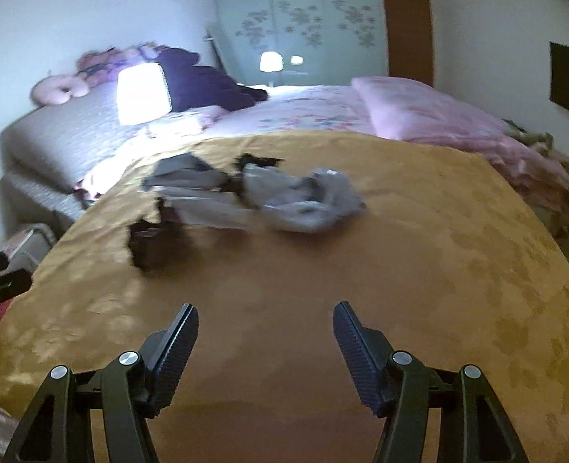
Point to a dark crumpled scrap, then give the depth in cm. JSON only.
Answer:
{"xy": [155, 241], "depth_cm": 16.5}

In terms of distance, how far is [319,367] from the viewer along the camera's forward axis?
12.3cm

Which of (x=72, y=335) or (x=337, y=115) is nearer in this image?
(x=72, y=335)

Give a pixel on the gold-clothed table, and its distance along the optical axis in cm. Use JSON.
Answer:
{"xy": [394, 283], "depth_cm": 16.4}

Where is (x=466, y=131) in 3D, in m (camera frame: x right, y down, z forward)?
(0.546, -0.302, 0.587)

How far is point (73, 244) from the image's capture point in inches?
8.46

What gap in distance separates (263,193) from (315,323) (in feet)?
0.411

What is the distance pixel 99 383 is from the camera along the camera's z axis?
56 mm

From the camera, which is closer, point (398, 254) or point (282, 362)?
point (282, 362)

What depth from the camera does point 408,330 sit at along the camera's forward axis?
0.135 m

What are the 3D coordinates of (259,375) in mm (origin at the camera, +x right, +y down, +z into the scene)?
(-12, 75, 120)

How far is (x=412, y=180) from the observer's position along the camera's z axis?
0.894 ft

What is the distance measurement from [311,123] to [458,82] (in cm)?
316.0

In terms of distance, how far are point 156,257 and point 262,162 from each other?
0.431 ft

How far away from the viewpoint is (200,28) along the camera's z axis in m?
2.285

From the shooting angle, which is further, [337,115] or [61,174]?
[337,115]

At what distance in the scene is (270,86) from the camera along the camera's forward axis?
306.4cm

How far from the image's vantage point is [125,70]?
22.10 inches

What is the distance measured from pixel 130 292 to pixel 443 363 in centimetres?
21.7
